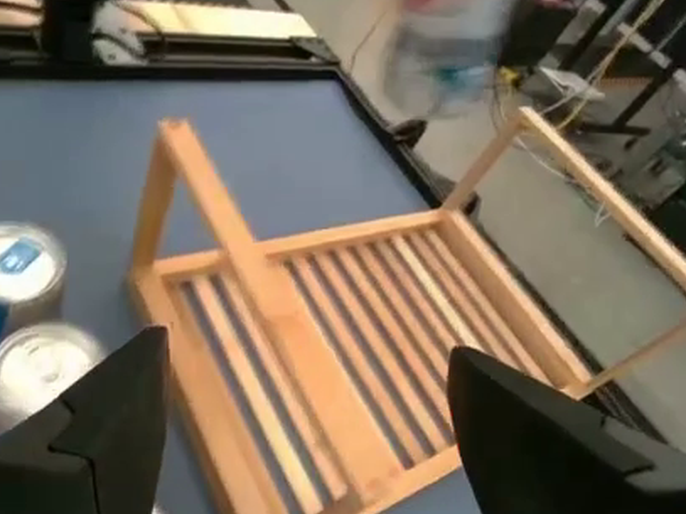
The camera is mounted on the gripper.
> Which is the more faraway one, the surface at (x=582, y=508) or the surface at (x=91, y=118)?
The surface at (x=91, y=118)
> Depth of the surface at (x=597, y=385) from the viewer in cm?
55.6 cm
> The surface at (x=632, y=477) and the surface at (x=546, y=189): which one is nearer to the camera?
The surface at (x=632, y=477)
